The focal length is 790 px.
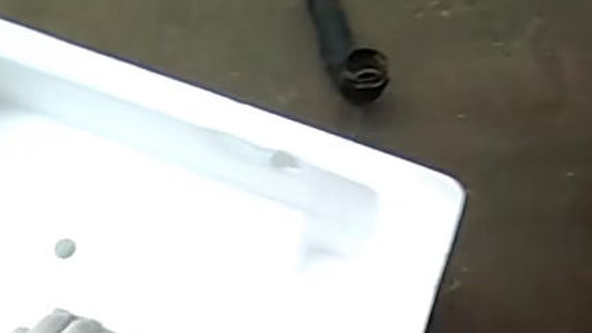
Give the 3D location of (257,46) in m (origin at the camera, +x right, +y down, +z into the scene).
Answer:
(-0.050, -0.157, 1.019)

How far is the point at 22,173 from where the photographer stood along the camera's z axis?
0.818m

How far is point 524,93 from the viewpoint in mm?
973

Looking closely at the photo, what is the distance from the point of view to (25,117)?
31.46 inches

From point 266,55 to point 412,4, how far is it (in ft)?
0.704

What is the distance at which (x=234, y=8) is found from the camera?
1090mm

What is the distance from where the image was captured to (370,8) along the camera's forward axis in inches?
41.47

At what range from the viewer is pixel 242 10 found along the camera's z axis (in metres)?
1.091

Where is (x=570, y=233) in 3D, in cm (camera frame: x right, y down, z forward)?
(30.7, 7.4, 88.0)

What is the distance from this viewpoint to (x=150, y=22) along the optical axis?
1077mm

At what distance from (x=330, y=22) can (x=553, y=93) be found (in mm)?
294

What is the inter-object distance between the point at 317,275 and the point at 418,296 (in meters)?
0.185

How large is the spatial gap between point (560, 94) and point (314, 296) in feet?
1.407

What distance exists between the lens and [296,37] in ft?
3.387

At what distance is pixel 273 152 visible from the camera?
66.7 cm

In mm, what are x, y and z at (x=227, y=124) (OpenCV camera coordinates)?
(-59, -37, 684)

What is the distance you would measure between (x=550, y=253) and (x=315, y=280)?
0.912ft
